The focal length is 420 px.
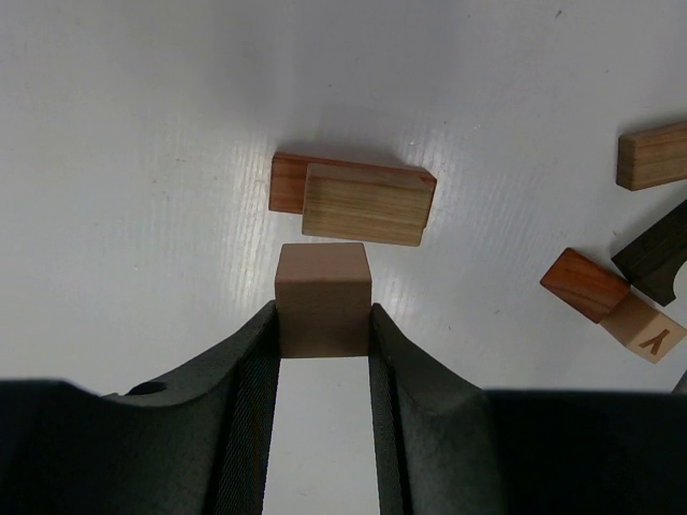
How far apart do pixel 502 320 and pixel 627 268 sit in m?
0.081

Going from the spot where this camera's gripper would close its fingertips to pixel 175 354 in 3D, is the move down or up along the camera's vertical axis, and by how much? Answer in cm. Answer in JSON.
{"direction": "down", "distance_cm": 4.6}

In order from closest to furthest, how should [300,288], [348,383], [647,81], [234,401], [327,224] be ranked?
[234,401]
[300,288]
[327,224]
[647,81]
[348,383]

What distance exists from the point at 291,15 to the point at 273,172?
7.6cm

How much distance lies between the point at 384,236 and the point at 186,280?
5.15 inches

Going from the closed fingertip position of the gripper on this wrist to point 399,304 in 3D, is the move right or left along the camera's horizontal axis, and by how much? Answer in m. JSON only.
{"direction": "right", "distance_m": 0.044}

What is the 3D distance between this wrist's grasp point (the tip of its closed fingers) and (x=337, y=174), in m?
0.078

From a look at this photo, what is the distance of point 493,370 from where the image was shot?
0.307 m

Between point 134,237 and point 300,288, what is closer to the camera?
point 300,288

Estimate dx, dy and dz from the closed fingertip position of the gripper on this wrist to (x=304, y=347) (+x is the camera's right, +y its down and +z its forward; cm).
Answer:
(-0.7, 1.1, -0.9)

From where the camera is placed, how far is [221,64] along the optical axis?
0.209m

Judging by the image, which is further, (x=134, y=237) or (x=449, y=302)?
(x=449, y=302)

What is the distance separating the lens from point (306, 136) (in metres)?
0.227

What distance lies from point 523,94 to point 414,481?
0.221 meters

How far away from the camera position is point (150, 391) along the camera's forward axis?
7.4 centimetres

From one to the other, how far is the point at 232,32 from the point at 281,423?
0.853ft

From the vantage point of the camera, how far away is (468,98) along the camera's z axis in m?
0.224

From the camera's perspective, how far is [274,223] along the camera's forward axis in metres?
0.247

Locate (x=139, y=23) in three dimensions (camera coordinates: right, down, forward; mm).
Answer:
(-97, -114, 199)

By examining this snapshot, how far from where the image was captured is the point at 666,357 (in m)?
0.313

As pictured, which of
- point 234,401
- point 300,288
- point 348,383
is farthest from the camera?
point 348,383

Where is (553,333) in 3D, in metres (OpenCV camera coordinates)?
(0.149, 0.052, 0.295)

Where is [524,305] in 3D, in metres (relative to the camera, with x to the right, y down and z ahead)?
(0.124, 0.031, 0.283)

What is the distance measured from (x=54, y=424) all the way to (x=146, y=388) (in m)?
0.040

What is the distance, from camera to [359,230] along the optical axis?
0.672 ft

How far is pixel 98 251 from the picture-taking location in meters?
0.248

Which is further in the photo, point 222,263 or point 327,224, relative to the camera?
point 222,263
